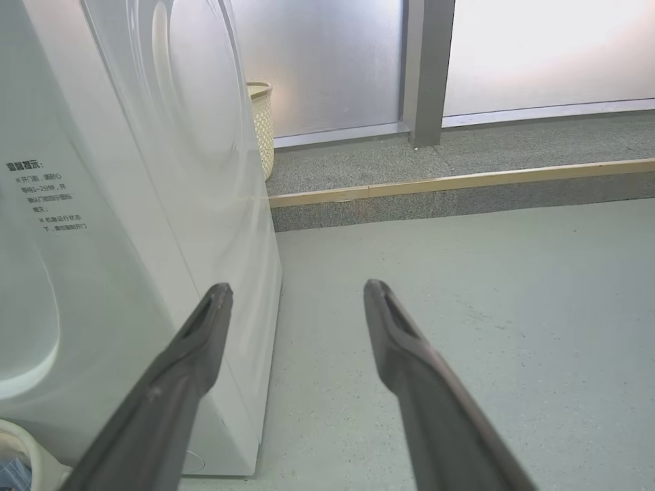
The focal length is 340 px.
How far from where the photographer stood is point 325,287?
79.5cm

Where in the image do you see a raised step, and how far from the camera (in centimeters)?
(512, 144), 107.7 centimeters

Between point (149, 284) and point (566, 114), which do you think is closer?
point (149, 284)

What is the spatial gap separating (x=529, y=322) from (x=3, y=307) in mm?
795

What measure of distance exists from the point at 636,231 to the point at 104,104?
1144mm

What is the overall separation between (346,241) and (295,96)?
544 mm

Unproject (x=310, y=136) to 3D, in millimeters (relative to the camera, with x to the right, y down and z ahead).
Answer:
(-59, -382, 1170)

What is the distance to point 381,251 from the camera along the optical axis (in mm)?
897

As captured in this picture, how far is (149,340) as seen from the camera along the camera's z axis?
0.265 metres

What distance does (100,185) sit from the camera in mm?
186

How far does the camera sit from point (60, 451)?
38.6 centimetres

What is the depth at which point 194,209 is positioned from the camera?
31.4 centimetres

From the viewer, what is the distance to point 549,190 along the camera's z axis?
3.170 feet

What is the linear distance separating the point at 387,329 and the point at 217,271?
0.311 meters

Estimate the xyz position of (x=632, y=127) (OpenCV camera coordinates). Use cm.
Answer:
(96.5, -37.3, 110.5)

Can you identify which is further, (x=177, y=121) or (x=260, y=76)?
(x=260, y=76)

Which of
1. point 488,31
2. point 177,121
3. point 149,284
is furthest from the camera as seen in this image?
point 488,31

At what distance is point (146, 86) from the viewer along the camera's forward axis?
0.237m
